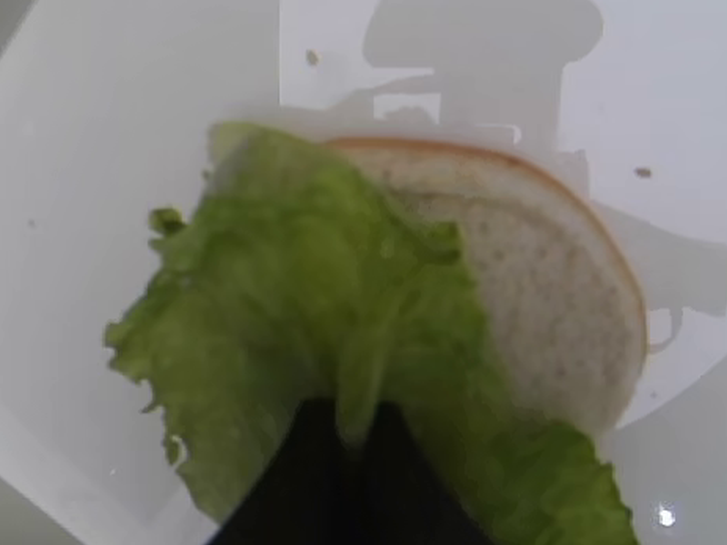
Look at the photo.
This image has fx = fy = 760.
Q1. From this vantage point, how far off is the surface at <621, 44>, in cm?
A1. 13.2 centimetres

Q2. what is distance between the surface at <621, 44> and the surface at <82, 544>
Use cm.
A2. 15.7 centimetres

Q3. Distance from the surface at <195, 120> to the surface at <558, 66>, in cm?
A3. 6.8 centimetres

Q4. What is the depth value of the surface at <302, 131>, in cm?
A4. 14.5 centimetres

